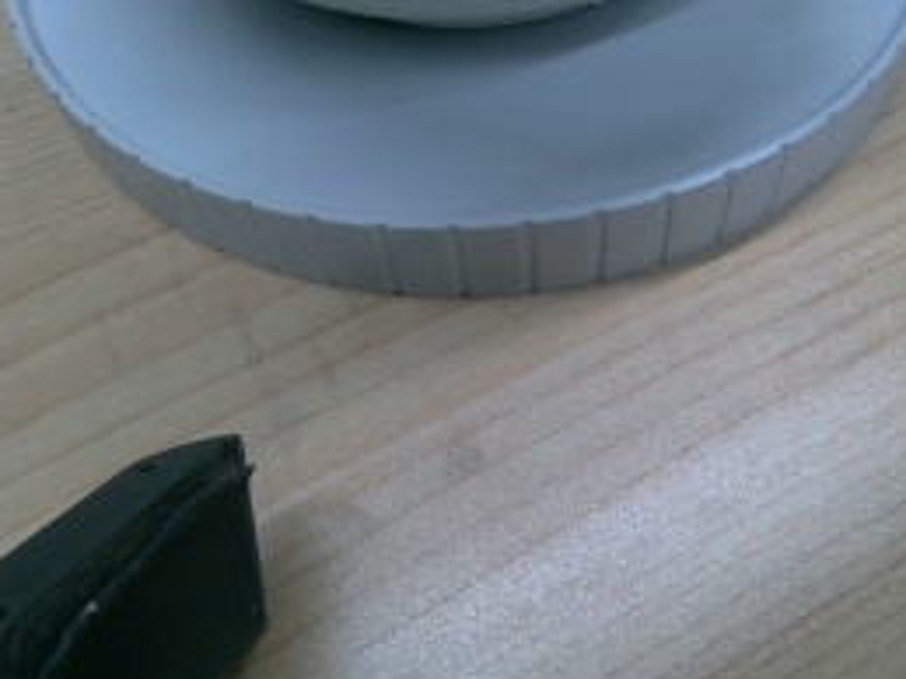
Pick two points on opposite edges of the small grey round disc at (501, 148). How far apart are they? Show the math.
Physical span ≈ 13.0 cm
Opposite edges: (89, 148), (851, 148)
Apparent span = 851 - 89 = 762 px
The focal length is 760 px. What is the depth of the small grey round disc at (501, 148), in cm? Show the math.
Depth = focal length * physical span / apparent span = 760 * 13.0 / 762 = 13.0 cm
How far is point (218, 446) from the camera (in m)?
0.080
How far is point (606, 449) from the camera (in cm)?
11.5
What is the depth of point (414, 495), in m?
0.112
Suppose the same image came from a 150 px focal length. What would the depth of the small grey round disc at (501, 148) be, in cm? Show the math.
Depth = focal length * physical span / apparent span = 150 * 13.0 / 762 = 2.6 cm
